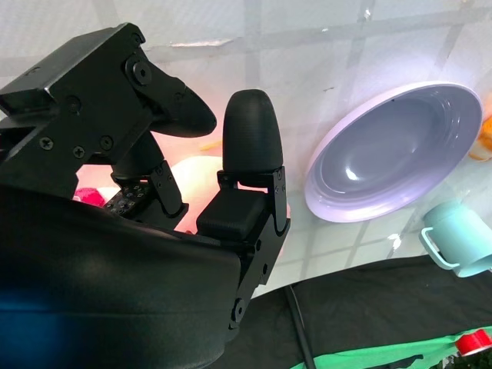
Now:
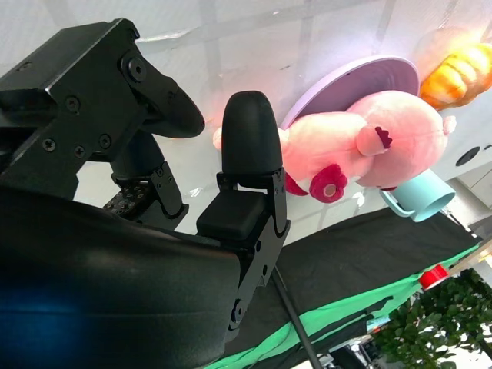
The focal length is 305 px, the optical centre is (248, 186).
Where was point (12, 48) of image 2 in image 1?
[55, 39]
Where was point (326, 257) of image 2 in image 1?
[352, 299]
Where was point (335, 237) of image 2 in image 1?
[364, 278]
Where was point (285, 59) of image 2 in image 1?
[330, 80]
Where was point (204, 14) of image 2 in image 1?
[249, 24]
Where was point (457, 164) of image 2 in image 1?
out of view
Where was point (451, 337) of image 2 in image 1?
out of view
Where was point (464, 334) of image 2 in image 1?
out of view
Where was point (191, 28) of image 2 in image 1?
[234, 37]
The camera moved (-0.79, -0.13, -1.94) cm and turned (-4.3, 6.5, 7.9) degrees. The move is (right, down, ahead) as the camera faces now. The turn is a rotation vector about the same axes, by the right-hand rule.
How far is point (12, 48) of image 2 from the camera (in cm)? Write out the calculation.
Match in image 1: (55, 39)
Lens distortion: small
Without the rotation = (55, 39) rotated by (4.3, -6.5, -7.9) degrees = (-30, 29)
Shift in x = -30 - 12 = -42 px
Pixels from centre = -30 - 248 = -278 px
Depth = (focal length * move right - pixels from centre * move ahead) / shift = (305 * (-0.79) - (-278) * (-1.94)) / (-42) = (-240.95 - 539.32) / (-42) = -780.27 / (-42) = 18.6 cm
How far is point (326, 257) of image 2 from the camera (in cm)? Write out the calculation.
Match in image 1: (352, 299)
Lens distortion: small
Without the rotation = (352, 299) rotated by (4.3, -6.5, -7.9) degrees = (325, 258)
Shift in x = 325 - 326 = -1 px, too small to triangulate
Depth by eye: about 95.6 cm
